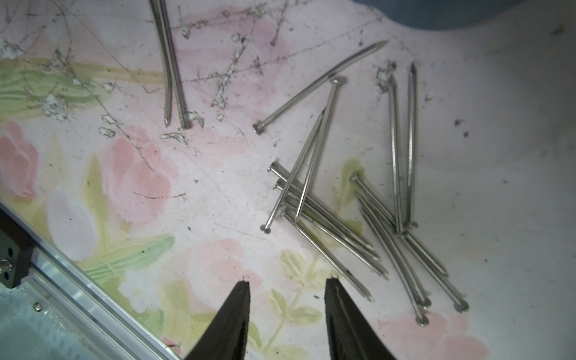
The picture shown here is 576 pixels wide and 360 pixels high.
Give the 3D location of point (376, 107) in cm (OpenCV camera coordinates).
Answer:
(4.6, -3.2, 10.1)

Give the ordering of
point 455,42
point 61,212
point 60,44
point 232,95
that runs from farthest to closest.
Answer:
1. point 61,212
2. point 60,44
3. point 232,95
4. point 455,42

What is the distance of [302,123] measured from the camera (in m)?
0.111

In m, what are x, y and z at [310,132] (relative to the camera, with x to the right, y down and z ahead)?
(0.014, -0.022, 0.111)

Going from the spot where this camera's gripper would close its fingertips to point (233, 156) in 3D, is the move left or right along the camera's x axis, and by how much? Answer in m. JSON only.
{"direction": "left", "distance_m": 0.033}

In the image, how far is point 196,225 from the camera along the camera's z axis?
14.6cm

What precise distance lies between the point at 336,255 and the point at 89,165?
19.5 centimetres

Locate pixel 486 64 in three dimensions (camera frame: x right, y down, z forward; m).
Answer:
(0.087, -0.045, 0.087)

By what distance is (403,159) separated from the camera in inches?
4.06

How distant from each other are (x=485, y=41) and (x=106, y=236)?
27.5 centimetres

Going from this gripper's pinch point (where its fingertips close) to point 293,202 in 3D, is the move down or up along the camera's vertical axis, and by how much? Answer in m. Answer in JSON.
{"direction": "up", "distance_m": 0.035}

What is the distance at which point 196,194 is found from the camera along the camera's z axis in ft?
0.459

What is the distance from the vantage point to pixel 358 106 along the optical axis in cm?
10.2

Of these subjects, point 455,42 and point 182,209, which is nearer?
point 455,42

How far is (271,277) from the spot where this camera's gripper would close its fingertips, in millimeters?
49

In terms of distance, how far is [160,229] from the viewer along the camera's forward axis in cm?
15.6

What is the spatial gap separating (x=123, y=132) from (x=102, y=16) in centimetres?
6.6

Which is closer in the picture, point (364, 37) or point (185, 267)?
point (364, 37)

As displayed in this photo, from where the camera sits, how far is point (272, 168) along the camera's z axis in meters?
0.117

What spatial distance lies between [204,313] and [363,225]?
0.146 metres

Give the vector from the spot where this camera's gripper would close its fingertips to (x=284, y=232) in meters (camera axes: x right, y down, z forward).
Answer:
(-0.001, -0.016, 0.035)

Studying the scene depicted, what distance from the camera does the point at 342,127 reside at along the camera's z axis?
0.107m

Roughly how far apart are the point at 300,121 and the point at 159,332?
0.720 feet

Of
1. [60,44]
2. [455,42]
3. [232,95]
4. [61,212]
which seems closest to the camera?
[455,42]

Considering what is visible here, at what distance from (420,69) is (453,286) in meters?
0.110

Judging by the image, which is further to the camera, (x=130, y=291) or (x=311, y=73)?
(x=130, y=291)

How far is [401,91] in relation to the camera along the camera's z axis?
0.316 feet
